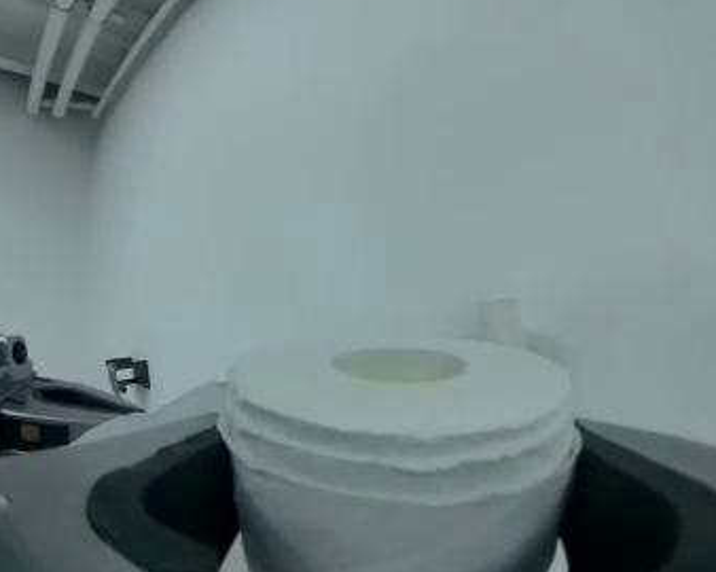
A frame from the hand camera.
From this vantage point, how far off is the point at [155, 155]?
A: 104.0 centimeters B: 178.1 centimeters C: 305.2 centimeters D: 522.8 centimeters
A

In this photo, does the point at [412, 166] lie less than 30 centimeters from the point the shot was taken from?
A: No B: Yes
A

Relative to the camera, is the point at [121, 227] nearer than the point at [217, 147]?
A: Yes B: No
B

